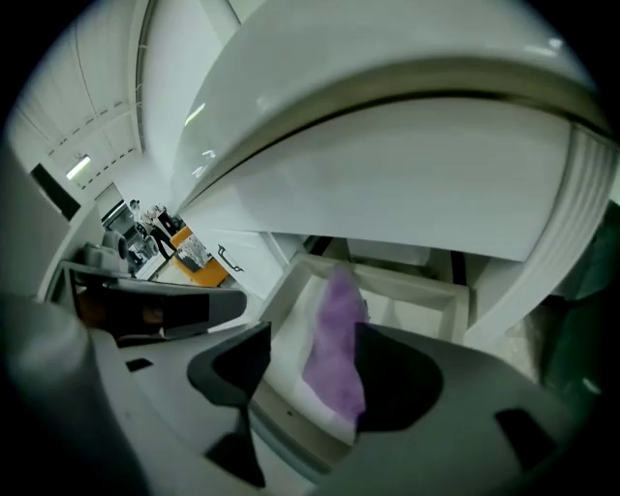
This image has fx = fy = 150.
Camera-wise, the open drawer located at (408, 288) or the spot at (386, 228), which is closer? the spot at (386, 228)
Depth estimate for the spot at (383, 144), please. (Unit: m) 0.060 m
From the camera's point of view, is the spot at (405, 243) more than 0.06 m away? yep
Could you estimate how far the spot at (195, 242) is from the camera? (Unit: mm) 840 mm
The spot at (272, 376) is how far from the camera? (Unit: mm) 182 mm
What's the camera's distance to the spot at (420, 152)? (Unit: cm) 5.3 cm
